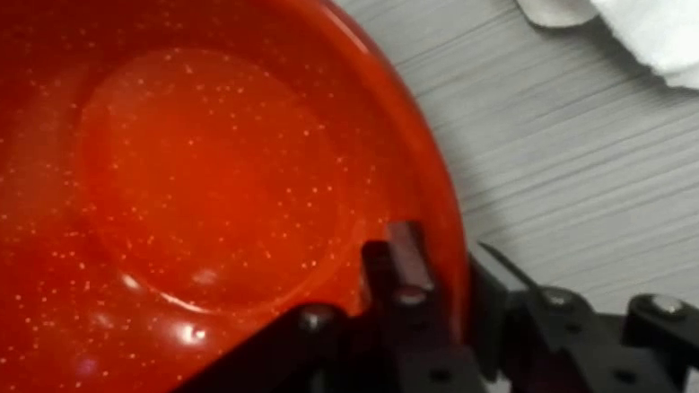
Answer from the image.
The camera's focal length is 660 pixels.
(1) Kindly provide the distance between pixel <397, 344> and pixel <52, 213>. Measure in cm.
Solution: Estimated: 14 centimeters.
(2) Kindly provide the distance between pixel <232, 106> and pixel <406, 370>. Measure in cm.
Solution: Estimated: 12 centimeters.
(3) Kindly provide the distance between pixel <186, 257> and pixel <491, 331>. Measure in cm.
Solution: Estimated: 12 centimeters.
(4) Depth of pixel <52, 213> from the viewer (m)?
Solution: Depth: 0.21 meters.
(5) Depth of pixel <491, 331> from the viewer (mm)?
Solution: That's 135 millimeters.
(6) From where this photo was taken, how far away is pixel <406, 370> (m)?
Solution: Estimated at 0.10 meters.
